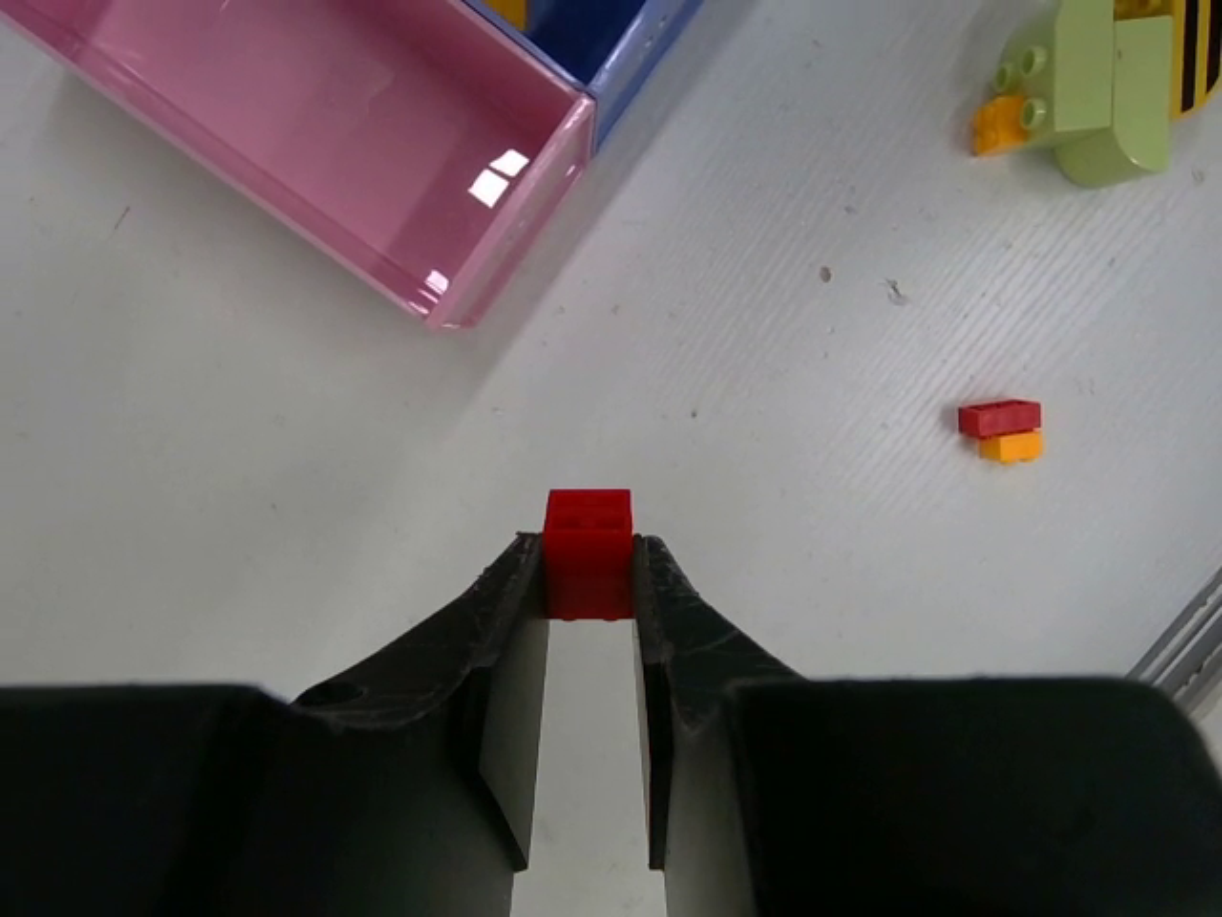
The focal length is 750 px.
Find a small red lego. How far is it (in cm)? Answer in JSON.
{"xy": [589, 543], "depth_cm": 13.3}
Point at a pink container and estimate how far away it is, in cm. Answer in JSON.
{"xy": [363, 144], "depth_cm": 25.9}
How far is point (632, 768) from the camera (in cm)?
4.7
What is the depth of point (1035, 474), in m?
0.294
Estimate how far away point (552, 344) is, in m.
0.277
